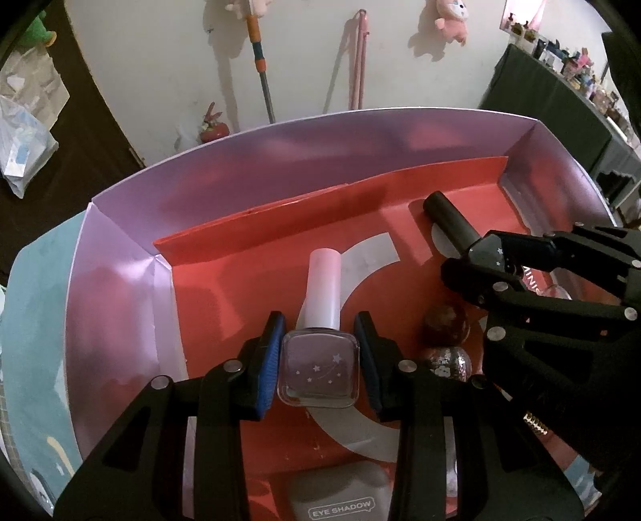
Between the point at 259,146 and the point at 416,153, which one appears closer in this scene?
the point at 259,146

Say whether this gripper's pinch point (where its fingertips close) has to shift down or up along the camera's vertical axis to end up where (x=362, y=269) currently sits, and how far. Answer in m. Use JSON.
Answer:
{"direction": "up", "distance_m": 0.027}

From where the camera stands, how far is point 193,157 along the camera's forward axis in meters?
0.096

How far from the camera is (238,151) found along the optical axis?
0.102 metres

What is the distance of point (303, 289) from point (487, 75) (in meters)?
1.416

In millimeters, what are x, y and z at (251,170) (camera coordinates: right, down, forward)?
(-33, -42, 113)

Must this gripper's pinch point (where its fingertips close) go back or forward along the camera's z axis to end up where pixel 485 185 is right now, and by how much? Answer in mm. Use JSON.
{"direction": "forward", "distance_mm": 28}

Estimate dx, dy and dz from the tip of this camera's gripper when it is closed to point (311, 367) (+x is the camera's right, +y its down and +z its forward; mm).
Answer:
(-3, 12, -33)

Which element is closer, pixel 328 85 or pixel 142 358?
pixel 142 358

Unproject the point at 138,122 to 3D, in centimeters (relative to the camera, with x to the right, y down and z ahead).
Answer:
(-79.5, -59.1, 75.5)

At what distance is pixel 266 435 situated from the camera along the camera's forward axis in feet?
0.332

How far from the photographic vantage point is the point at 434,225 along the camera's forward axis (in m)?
0.148

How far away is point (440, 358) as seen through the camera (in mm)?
94

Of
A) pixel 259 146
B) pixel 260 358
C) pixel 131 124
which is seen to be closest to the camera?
pixel 260 358

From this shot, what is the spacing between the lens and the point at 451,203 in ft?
0.453

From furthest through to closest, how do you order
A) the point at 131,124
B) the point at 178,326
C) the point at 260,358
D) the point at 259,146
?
1. the point at 131,124
2. the point at 178,326
3. the point at 259,146
4. the point at 260,358

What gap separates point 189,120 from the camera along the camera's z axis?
0.849m

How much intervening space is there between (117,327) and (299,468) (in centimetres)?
11.6

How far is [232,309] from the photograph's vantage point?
0.427 feet

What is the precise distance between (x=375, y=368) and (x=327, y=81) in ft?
3.500

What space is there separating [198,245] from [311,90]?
1000mm

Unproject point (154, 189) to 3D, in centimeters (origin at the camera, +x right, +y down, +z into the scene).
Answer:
(-8.2, -3.3, 10.0)

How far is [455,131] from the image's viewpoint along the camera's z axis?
0.395ft

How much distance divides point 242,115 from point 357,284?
1.051 metres

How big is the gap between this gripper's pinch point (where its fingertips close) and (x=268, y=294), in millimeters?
31

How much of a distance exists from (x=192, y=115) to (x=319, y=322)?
3.619 feet
